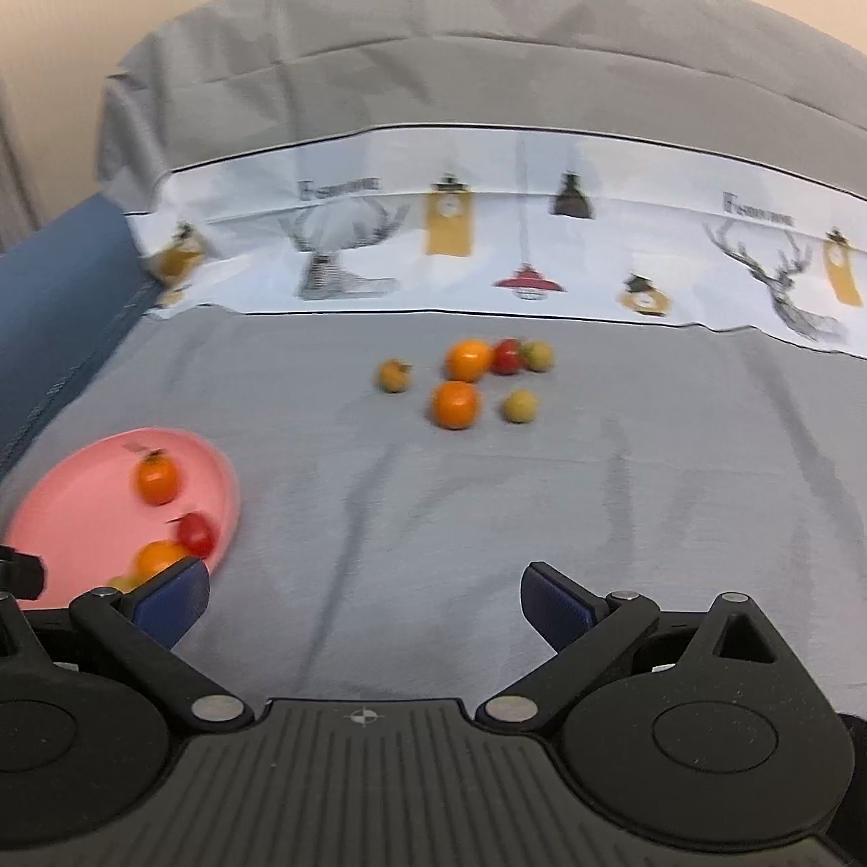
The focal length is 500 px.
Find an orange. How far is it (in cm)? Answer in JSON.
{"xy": [457, 405], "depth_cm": 37.7}
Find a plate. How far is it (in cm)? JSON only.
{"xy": [83, 519], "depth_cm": 35.1}
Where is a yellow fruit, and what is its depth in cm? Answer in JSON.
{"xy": [521, 407], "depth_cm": 37.7}
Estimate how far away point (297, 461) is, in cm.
38.5
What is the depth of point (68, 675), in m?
0.057
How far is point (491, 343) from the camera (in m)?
0.465
